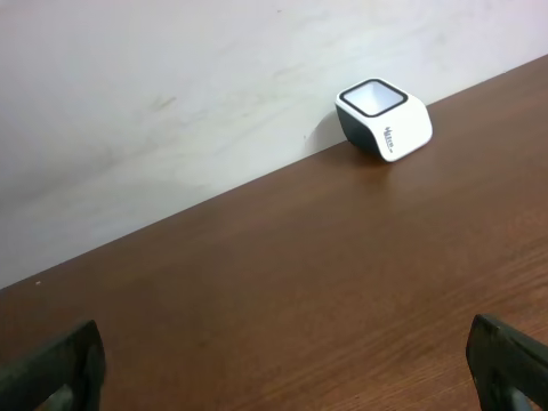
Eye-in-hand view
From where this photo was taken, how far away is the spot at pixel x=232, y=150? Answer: ~61.6 cm.
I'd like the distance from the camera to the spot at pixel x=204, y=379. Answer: ~32.1 cm.
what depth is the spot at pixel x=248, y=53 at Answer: ~55.7 cm.
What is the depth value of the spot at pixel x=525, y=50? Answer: ~63.1 cm.
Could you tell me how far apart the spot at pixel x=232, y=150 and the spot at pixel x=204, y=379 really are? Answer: ~38.2 cm.
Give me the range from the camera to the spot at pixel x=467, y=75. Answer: ~63.1 cm.
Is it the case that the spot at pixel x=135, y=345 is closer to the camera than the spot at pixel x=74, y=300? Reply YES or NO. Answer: YES.
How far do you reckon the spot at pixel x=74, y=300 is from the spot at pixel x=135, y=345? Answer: ~18.3 cm.
